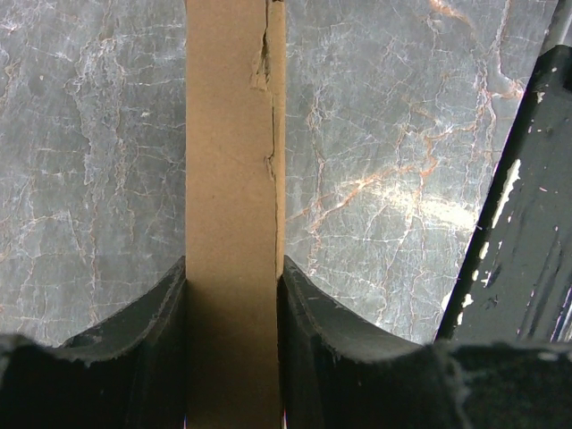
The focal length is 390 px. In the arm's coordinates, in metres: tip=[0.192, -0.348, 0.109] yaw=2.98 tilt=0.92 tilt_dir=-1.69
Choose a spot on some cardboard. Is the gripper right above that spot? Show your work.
Cardboard: at (235, 29)
Spot straight below the gripper: (235, 263)
Error right in the image ~ 0.002 m
Error up in the image ~ 0.072 m
Image right, in the arm's axes = (cos(yaw), sin(yaw)) = (cos(2.98), sin(2.98)) = (-0.987, 0.161)
Image up, in the arm's axes = (-sin(yaw), cos(yaw)) = (-0.161, -0.987)
Move = error right * image right + error up * image up = 0.002 * (-0.987, 0.161) + 0.072 * (-0.161, -0.987) = (-0.014, -0.071) m
Goal = tip + move = (0.192, -0.348) + (-0.014, -0.071) = (0.178, -0.419) m
Length of the move = sqrt((-0.014)**2 + (-0.071)**2) = 0.072 m
Lined up (within 0.02 m)? 0.072 >= 0.02, so no
